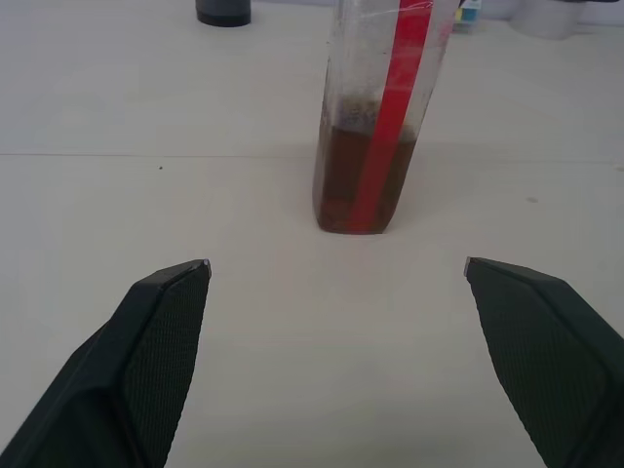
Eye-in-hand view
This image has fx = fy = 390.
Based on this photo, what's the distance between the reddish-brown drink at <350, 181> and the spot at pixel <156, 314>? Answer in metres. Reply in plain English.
About 0.140m.
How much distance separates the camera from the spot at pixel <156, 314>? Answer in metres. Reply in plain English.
Close to 0.068m.
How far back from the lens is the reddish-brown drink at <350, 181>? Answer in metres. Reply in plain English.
I'd say 0.194m.
